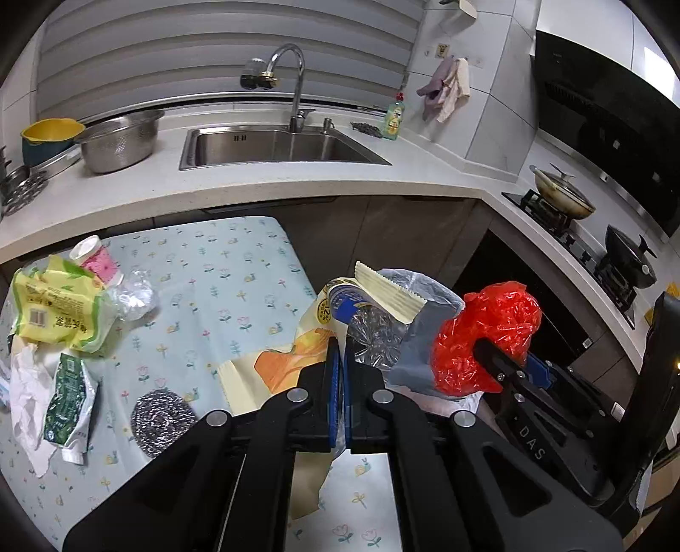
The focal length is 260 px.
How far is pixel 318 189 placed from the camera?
53.5cm

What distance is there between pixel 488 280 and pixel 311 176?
2.560 ft

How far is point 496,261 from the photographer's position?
0.86 metres

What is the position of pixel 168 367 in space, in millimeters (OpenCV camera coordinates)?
(-200, 107, 241)

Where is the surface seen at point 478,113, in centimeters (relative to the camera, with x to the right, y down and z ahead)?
(52.1, -61.5, 74.8)

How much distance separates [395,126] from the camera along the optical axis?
96.8cm

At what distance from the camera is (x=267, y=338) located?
1.002ft

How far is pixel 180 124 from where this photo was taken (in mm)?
694

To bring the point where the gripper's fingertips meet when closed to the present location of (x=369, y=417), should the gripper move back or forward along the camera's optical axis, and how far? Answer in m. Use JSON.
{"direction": "back", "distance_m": 0.056}

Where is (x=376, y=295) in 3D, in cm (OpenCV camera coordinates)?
(2.0, 1.1, 14.9)

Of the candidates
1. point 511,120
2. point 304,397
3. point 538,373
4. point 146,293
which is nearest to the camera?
point 304,397

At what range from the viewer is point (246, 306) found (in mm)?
332

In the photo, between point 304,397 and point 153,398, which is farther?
point 153,398

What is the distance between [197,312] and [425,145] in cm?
109.7

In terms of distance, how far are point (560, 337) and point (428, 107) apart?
1019mm

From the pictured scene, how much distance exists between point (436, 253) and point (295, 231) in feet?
2.07

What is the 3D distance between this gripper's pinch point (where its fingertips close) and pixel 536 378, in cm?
14.3

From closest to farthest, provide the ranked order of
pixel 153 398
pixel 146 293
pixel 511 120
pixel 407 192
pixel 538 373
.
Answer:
pixel 538 373 < pixel 153 398 < pixel 146 293 < pixel 407 192 < pixel 511 120

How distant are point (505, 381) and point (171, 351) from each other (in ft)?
1.08

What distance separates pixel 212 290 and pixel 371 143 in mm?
781

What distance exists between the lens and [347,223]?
2.173 ft

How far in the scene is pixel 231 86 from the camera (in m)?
0.73

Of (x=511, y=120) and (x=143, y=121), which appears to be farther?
(x=511, y=120)

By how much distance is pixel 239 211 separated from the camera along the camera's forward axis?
48.2 centimetres

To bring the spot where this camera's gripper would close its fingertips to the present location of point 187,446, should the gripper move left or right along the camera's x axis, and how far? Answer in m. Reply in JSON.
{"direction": "left", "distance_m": 0.043}

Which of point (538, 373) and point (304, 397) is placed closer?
point (304, 397)

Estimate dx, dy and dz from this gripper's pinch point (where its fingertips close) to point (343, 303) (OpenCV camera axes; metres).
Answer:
(0.001, -0.020, 0.005)
